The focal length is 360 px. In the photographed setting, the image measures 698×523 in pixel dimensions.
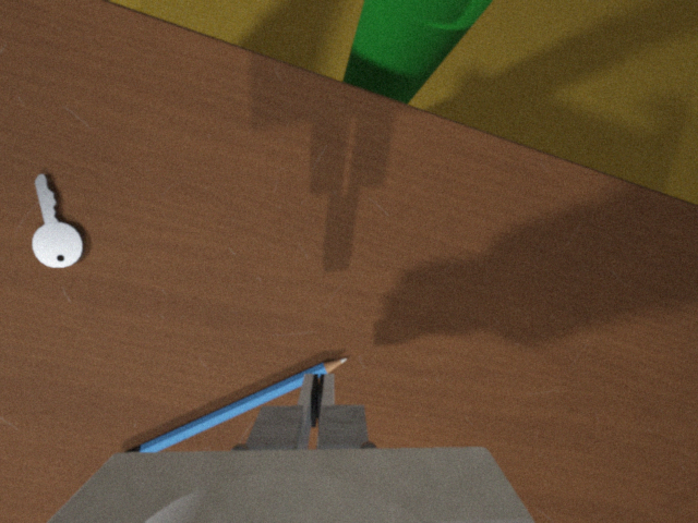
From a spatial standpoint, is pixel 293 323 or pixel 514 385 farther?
pixel 514 385

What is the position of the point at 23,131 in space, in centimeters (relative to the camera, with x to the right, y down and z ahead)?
(-15.9, -6.4, 17.6)

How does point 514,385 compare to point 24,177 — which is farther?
point 514,385

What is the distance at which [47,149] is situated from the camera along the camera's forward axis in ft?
0.58

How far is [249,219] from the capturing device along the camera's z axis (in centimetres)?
19.3

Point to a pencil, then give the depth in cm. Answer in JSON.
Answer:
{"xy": [233, 410], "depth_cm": 19.3}

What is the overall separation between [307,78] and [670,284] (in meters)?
0.26

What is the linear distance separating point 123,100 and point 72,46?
0.03 m

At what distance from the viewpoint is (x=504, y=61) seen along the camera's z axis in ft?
3.80

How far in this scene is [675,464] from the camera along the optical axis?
0.24 metres

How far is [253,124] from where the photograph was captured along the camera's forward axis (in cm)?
19.0

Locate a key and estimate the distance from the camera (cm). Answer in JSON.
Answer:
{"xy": [56, 231], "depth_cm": 17.8}

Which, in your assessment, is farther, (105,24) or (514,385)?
(514,385)

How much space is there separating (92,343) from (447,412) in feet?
0.66

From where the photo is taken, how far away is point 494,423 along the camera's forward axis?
222mm

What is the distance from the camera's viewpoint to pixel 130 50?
17.9 centimetres

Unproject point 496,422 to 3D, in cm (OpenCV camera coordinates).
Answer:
(9.1, 9.9, 22.2)

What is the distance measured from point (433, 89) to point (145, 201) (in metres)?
1.14

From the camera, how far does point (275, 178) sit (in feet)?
0.63
